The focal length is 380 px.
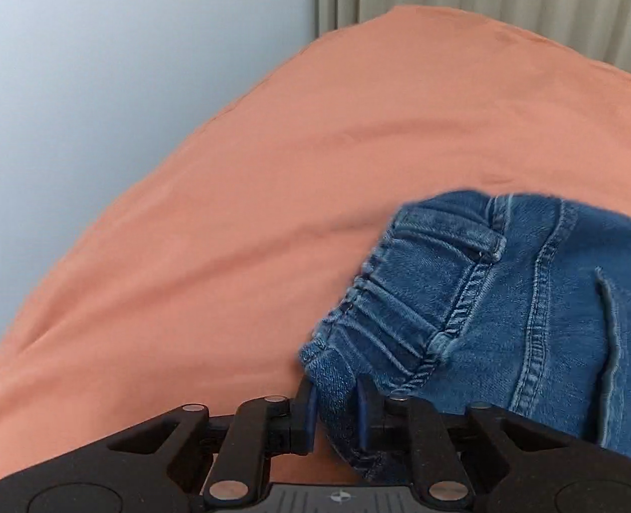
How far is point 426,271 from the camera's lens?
17.1cm

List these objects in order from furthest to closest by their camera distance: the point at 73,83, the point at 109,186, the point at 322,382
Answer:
the point at 109,186 → the point at 73,83 → the point at 322,382

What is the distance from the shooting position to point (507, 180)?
23.3 cm

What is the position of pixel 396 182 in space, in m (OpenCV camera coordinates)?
(0.049, -0.046, 0.221)

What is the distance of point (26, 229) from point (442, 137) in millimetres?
727

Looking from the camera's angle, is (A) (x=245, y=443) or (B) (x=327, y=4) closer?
(A) (x=245, y=443)

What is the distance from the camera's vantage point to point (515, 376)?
137 mm

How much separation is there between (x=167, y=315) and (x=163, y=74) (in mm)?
806

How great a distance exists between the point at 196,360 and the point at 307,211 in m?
0.098

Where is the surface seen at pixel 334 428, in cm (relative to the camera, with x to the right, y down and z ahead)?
(0.6, 6.2, 12.7)

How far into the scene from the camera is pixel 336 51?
0.364 m

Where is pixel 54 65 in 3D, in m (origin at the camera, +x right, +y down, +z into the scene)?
(-0.494, -0.371, 0.511)

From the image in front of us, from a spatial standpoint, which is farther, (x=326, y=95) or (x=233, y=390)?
(x=326, y=95)

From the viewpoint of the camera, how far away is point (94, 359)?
144mm

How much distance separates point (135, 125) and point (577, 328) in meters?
0.864

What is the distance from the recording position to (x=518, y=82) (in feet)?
1.167

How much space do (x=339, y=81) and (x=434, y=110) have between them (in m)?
0.087

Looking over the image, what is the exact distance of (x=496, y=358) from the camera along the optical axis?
0.142 metres

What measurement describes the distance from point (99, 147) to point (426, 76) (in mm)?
662

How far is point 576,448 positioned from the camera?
5.8 centimetres

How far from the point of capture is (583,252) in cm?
17.5

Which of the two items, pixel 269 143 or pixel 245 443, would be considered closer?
pixel 245 443

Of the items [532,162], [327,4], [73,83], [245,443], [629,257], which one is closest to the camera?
[245,443]
